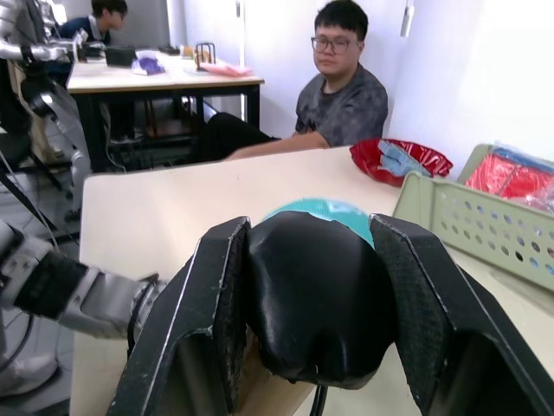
check: width of the black handle at (317,295) < 1.9cm? Return JSON.

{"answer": false}

Tell me how far into the scene the black handle at (317,295) sits, measured from the camera. Report lengths in centimeters. Return JSON.

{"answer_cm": 7.1}

